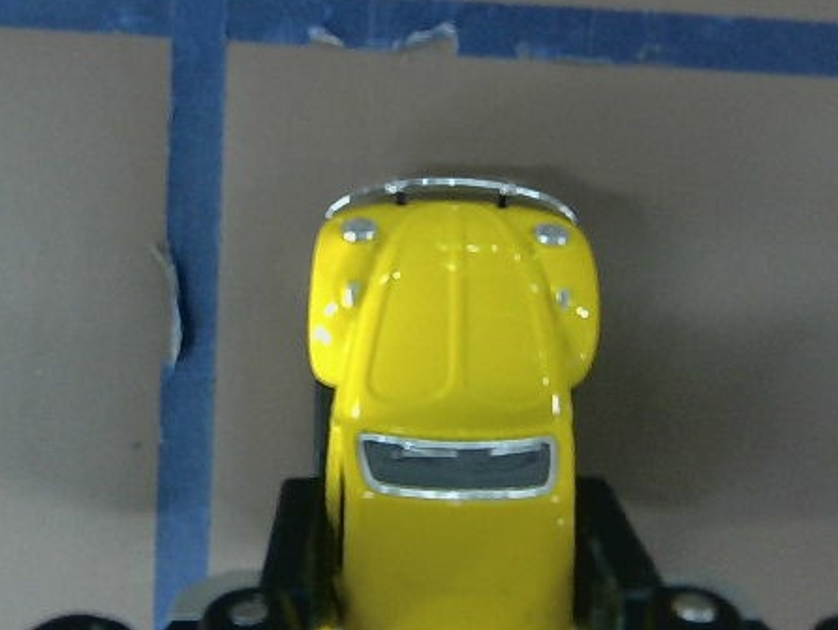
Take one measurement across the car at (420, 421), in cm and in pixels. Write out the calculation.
Actual span ≈ 3.7 cm
Edges: (327, 421), (572, 421)
Span in pixels = 572 - 327 = 245 px
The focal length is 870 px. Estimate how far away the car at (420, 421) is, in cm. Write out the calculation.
Distance = focal length · actual span / span in pixels = 870 · 3.7 / 245 = 13.1 cm
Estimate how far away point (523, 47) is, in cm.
16.3
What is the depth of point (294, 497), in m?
0.147
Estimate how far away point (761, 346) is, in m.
0.168
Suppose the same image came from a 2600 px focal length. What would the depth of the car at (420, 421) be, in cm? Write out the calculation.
Distance = focal length · actual span / span in pixels = 2600 · 3.7 / 245 = 39.3 cm
